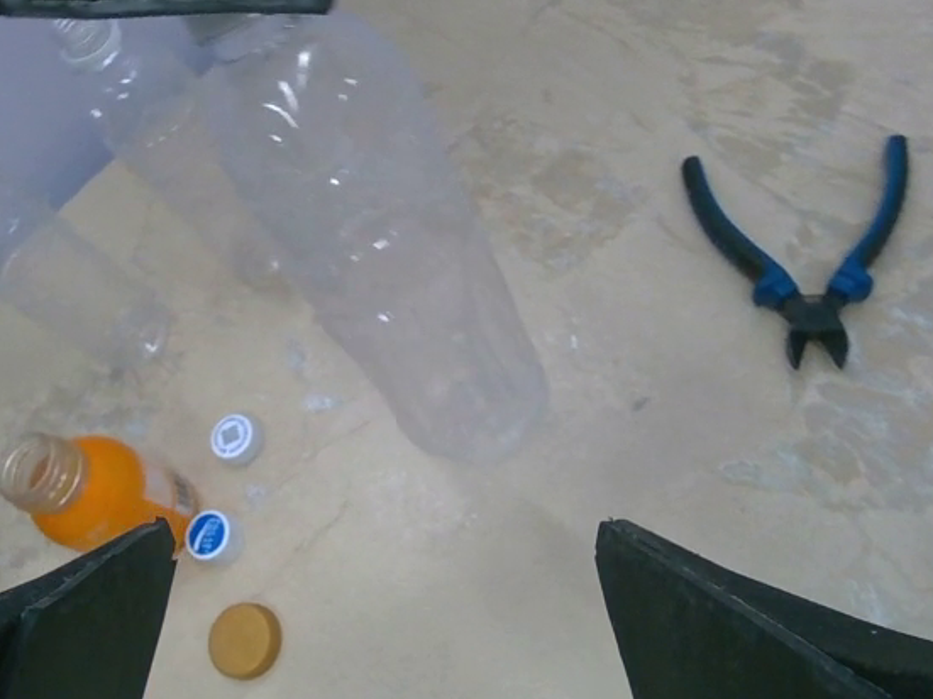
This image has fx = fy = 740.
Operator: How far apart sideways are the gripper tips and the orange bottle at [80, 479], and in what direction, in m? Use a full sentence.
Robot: Centering the tool tip on the orange bottle at [80, 479] calls for a sideways translation of 0.16 meters to the left.
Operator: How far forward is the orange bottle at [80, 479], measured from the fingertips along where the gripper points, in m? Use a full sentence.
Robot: Only counting the approach direction, the orange bottle at [80, 479] is forward of the fingertip plane by 0.16 meters.
